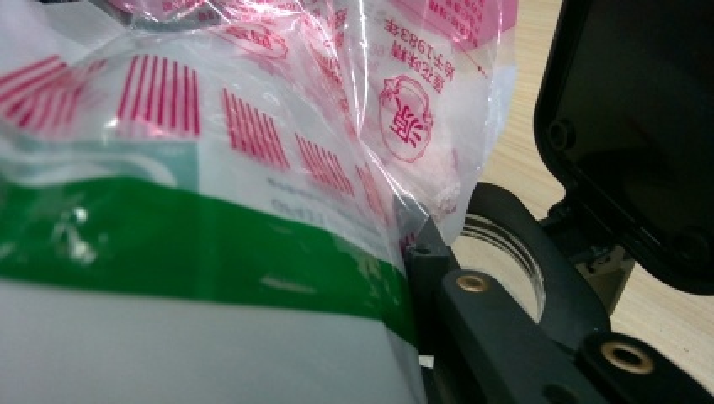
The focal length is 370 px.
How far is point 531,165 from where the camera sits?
0.252 meters

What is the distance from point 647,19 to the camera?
0.272 ft

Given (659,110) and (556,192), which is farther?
(556,192)

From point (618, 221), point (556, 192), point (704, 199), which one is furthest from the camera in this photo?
point (556, 192)

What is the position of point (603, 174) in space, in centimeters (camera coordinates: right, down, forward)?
(7.4, -0.8, 10.9)

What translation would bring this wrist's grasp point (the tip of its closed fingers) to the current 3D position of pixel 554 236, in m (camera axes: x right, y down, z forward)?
(0.055, 0.005, 0.005)

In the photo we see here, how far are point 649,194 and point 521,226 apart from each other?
0.032 meters

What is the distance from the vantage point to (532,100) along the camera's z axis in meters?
0.302

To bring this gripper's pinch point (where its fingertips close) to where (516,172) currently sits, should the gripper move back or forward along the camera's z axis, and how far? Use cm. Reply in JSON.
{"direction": "forward", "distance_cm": 13.7}

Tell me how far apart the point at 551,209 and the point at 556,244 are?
0.049 feet

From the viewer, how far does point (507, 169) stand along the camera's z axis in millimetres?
254

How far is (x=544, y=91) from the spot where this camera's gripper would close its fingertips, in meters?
0.070

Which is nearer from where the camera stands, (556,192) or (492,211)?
(492,211)

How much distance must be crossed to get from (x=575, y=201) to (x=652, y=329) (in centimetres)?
9.6

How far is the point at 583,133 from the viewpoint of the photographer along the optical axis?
11.3 centimetres

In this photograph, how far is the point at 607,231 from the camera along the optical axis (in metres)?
0.109

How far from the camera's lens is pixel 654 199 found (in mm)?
93

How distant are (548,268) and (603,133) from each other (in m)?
0.043

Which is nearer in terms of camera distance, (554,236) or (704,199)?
(704,199)

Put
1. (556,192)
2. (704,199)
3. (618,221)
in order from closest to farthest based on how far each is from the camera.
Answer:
(704,199) < (618,221) < (556,192)

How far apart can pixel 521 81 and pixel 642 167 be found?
0.260 m

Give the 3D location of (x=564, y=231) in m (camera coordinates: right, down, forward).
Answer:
(0.069, 0.010, 0.121)

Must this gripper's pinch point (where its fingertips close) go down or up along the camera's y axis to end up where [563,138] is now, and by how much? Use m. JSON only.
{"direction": "up", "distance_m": 0.027}

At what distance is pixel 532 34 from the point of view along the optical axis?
38.0 cm

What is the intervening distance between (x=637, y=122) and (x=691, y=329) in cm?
12.9

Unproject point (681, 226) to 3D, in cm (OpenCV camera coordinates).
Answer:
(7.8, 0.6, 8.8)

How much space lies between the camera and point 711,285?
0.268ft
